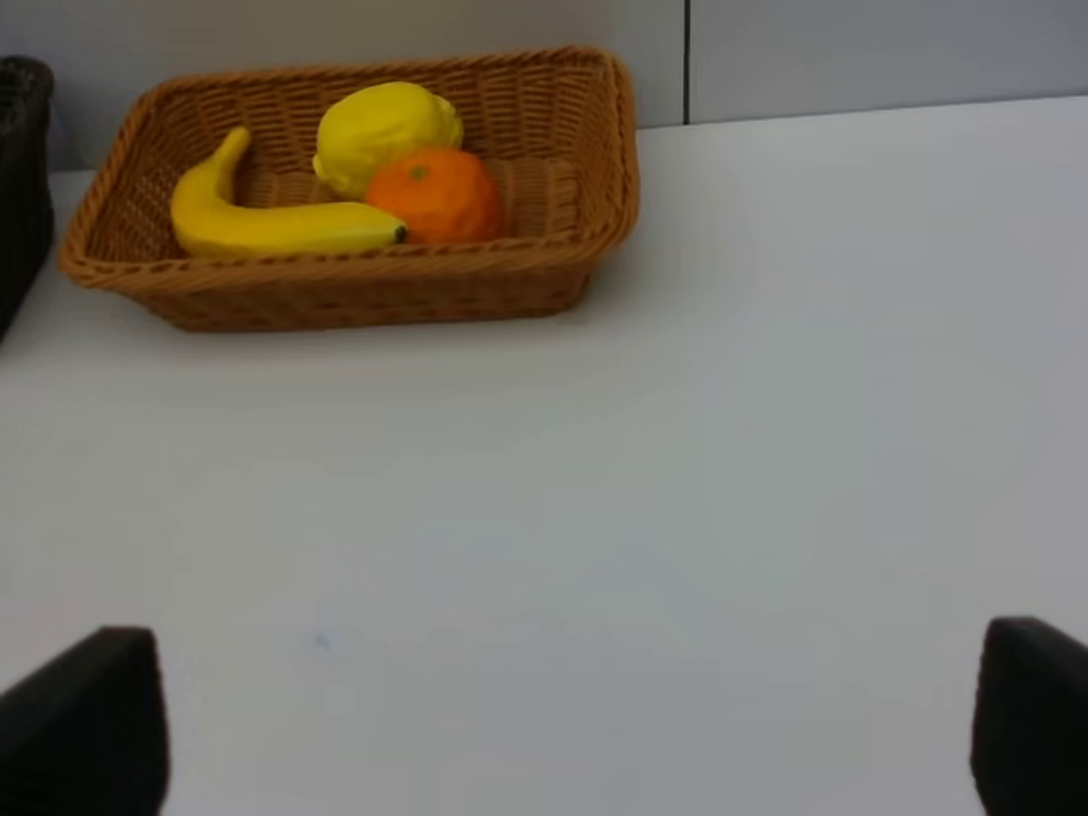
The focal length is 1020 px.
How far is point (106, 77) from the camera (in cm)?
65.2
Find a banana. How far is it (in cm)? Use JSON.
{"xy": [274, 226], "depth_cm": 54.0}
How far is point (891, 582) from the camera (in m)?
0.429
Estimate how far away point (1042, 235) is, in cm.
56.5
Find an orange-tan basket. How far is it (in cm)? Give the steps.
Pixel: (359, 298)
Edges: (72, 217), (638, 176)
Span in the image = √((638 - 72)² + (217 - 176)²) = 567 px
True span ≈ 29.9 cm
Distance = focal length × true span / span in the image = 1020 × 29.9 / 567 = 53.8 cm
